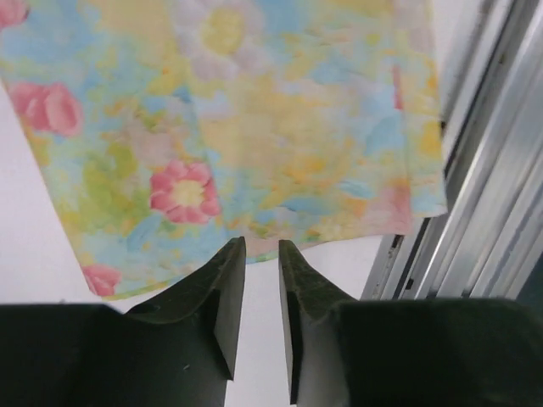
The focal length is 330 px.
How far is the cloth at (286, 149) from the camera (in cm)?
20.8
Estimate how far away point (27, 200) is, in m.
0.212
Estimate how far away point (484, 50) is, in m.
0.200
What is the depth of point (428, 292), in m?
0.273
